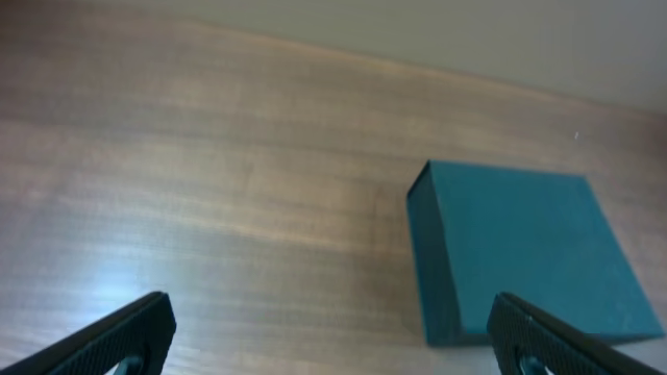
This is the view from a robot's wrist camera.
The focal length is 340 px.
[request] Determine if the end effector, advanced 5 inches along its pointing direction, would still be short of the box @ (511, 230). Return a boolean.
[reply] true
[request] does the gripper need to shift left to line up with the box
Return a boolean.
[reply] false
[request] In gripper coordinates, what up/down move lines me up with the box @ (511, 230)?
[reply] down by 4.6 inches
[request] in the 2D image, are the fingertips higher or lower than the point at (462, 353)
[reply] higher
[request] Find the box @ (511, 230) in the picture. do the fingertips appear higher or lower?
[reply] lower
